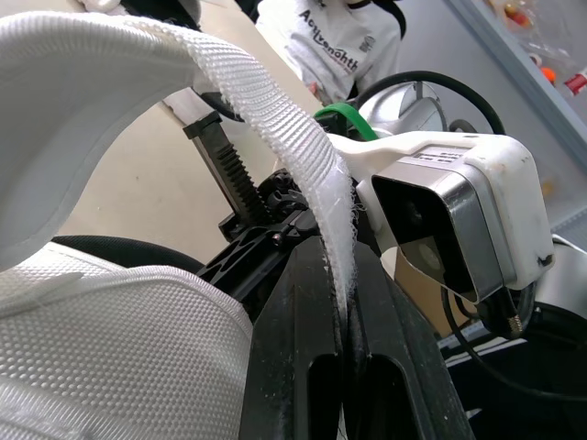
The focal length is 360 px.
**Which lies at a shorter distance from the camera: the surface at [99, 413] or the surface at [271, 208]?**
The surface at [99, 413]

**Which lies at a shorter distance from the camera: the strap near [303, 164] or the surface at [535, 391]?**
The strap near [303, 164]

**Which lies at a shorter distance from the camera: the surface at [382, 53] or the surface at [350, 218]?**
The surface at [350, 218]

